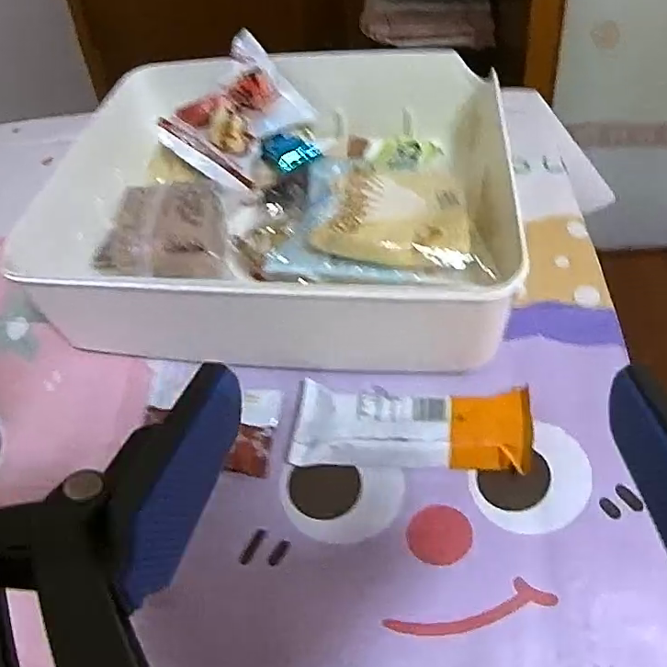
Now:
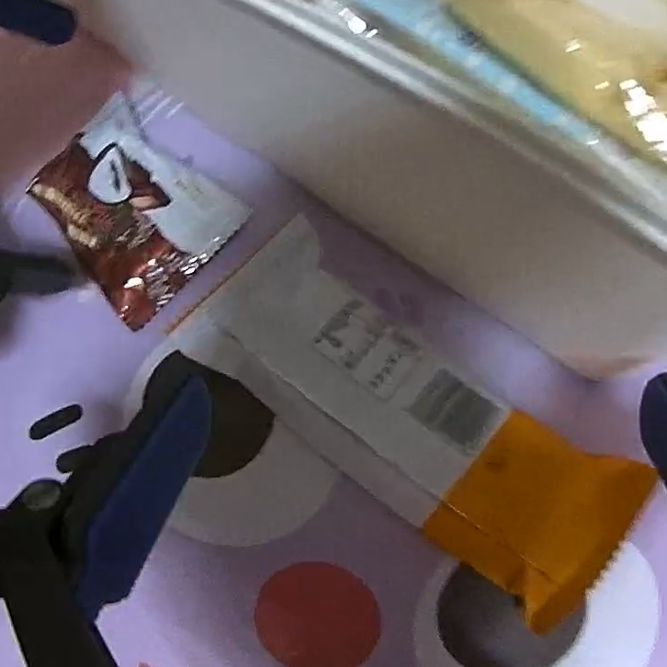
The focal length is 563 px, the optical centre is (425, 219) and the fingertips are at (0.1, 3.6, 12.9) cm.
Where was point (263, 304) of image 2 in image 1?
[322, 421]
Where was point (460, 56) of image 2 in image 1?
[342, 271]
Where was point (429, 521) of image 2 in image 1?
[451, 459]
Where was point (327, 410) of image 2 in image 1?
[382, 439]
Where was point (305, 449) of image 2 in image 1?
[380, 467]
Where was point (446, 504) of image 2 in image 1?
[452, 447]
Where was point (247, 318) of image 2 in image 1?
[321, 429]
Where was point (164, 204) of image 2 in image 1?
[241, 411]
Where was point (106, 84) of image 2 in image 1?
[132, 374]
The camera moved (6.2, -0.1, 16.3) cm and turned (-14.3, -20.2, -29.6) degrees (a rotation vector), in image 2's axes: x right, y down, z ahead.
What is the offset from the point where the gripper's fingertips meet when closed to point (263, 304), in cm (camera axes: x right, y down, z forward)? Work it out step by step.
Match in image 1: (322, 421)
Lens distortion: small
With the camera's turn undone = (322, 421) rotated by (14.3, 20.2, 29.6) degrees = (469, 252)
Disparity in x = 469 - 263 = 206 px
Pixels from centre = 469 - 425 = 44 px
Depth = (focal length * move right - pixels from centre * move ahead) / disparity = (563 * 6.2 - 44 * 16.3) / 206 = (3490.6 - 717.2) / 206 = 2773.4 / 206 = 13.5 cm
Right of the camera ~ -4.0 cm
Down from the camera ~ 2.1 cm
Offset = (right, down, depth) - fingertips = (-4.0, 2.1, 13.5) - (0.1, 3.6, 12.9) = (-4.1, -1.5, 0.6) cm
Would closing now pinch that exact spot? maybe
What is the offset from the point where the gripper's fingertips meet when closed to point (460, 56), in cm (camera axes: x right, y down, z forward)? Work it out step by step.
Match in image 1: (342, 271)
Lens distortion: small
With the camera's turn undone = (342, 271) rotated by (14.3, 20.2, 29.6) degrees = (557, 137)
Disparity in x = 557 - 460 = 97 px
Pixels from centre = 557 - 425 = 132 px
Depth = (focal length * move right - pixels from centre * move ahead) / disparity = (563 * 6.2 - 132 * 16.3) / 97 = (3490.6 - 2151.6) / 97 = 1339 / 97 = 13.8 cm
Right of the camera = (x - centre x) * depth / focal length = (460 - 425) * 13.8 / 563 = 0.9 cm
Down from the camera = (y - centre y) * depth / focal length = (56 - 219) * 13.8 / 563 = -4.0 cm
Offset = (right, down, depth) - fingertips = (0.9, -4.0, 13.8) - (0.1, 3.6, 12.9) = (0.8, -7.6, 0.9) cm
Would closing now pinch that exact spot? no
